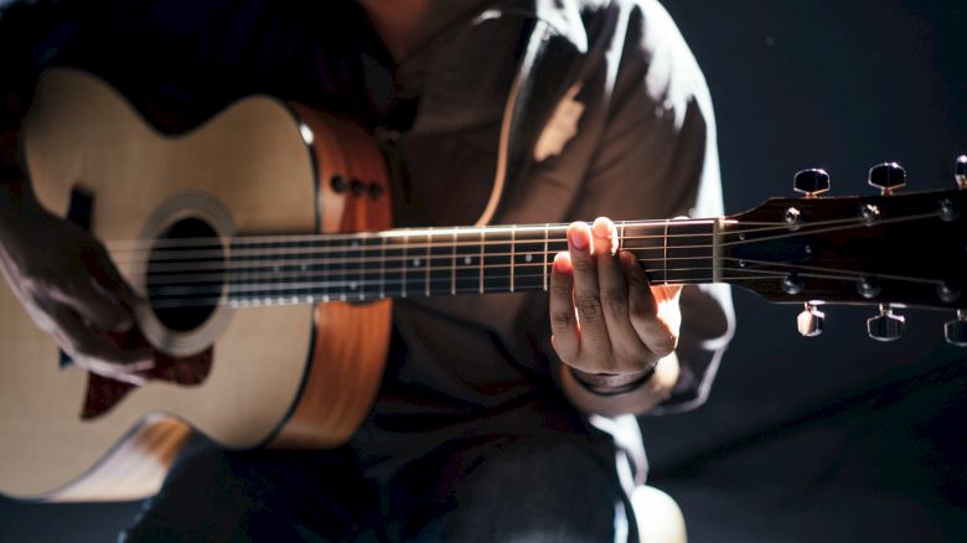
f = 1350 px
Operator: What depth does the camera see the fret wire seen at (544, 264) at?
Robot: Around 982 mm
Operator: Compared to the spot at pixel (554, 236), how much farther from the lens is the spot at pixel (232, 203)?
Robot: Around 148 mm
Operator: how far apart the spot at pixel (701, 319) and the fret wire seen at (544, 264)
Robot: Around 168 mm
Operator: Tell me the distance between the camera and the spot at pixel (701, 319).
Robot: Around 1079 mm
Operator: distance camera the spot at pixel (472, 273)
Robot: Around 1018 mm
